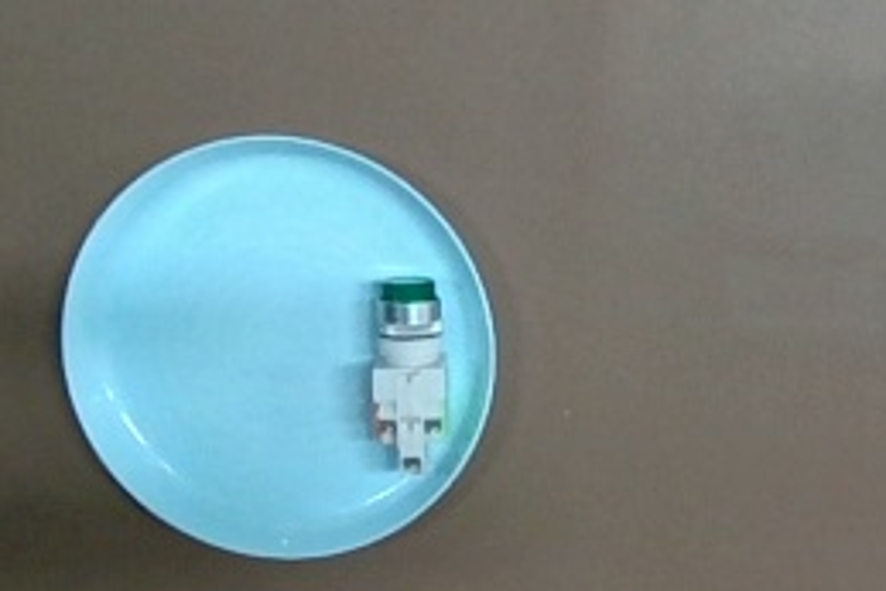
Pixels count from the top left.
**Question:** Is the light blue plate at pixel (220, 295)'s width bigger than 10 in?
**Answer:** no

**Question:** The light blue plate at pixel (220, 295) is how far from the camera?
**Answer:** around 57.5 cm

